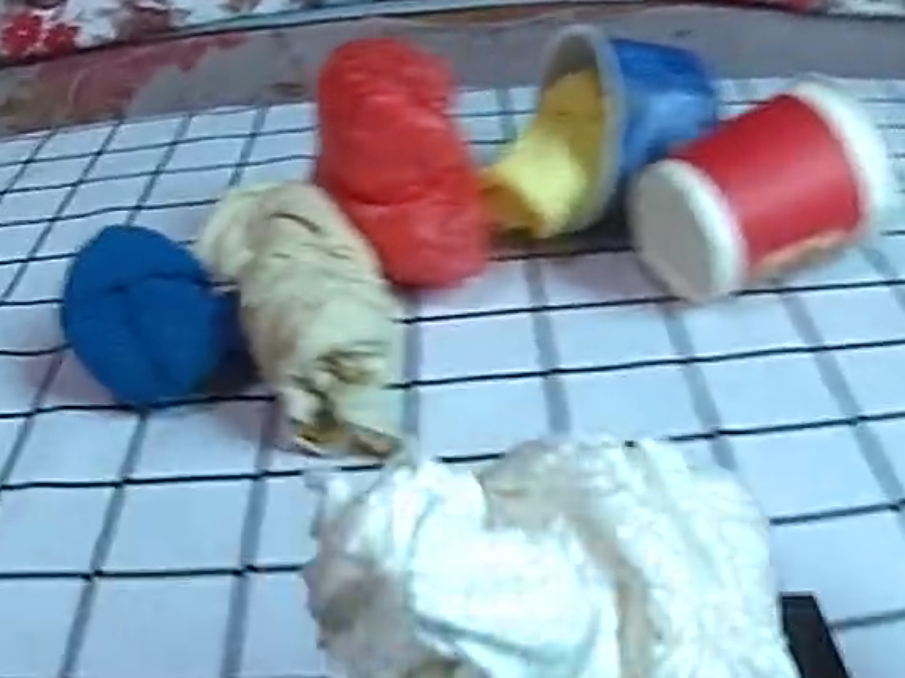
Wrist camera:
1. Does a tool sliding straight from the beige wad located at (321, 316) to the red cup located at (770, 206) move toward the image's left edge?
No
2. Trimming the picture strip by strip from its bottom, does the red cup located at (770, 206) survive longer than the beige wad located at (321, 316)?
Yes
3. With only rightward moves allowed in the camera's view, which of the blue wad located at (148, 316) or the blue cup located at (644, 96) should be moved to close the gap between them?
The blue wad
4. Which horizontal direction in the image must a gripper holding the blue cup located at (644, 96) go to deliver it to the blue wad located at (148, 316), right or left?
Left
5. To centre the red cup located at (770, 206) by trimming the frame, which side should I trim, right or left?
Left
6. When painting this scene from back to front, would the red cup located at (770, 206) be painted before the crumpled white tissue wad located at (557, 631)?
Yes
